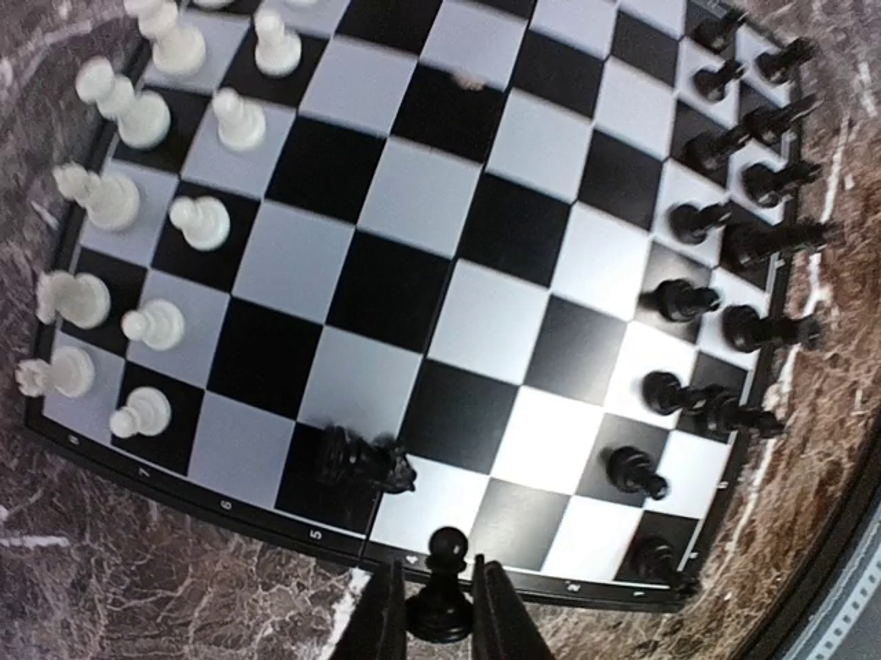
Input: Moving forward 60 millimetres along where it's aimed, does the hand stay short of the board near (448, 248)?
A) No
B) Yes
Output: B
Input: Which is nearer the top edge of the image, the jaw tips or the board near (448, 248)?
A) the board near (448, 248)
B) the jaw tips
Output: A
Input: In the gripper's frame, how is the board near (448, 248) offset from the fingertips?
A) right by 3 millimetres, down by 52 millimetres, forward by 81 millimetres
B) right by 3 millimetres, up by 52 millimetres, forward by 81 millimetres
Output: B
